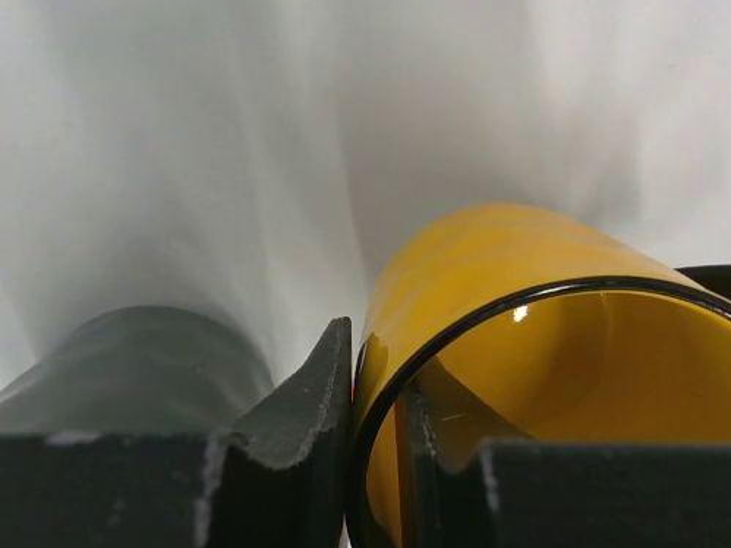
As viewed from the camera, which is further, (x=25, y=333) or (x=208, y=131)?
(x=25, y=333)

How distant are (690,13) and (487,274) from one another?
12.6cm

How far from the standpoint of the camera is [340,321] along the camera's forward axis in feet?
0.484

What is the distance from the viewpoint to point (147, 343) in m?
0.179

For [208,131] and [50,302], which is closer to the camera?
[208,131]

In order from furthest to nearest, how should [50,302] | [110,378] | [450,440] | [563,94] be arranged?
[50,302]
[563,94]
[110,378]
[450,440]

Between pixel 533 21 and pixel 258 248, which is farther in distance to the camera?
pixel 258 248

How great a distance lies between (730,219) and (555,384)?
0.092m

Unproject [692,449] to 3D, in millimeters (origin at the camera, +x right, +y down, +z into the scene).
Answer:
(19, 10, 33)

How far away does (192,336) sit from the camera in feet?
0.630

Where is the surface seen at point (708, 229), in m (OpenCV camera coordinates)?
(0.118, -0.015, 0.193)

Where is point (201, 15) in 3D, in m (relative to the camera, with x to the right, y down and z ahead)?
(-0.049, -0.077, 0.169)

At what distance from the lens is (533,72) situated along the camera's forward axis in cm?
17.5

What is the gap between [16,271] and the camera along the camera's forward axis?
0.650ft

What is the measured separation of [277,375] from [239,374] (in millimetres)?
24

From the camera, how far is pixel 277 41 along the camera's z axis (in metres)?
0.172

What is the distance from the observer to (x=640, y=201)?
190 millimetres

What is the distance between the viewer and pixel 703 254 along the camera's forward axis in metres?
0.196

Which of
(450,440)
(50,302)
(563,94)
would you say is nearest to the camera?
(450,440)

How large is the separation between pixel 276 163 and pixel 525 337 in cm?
9.5

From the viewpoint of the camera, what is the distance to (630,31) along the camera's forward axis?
17.1 cm

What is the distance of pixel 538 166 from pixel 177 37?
4.68 inches

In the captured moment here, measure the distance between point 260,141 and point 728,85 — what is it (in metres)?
0.150
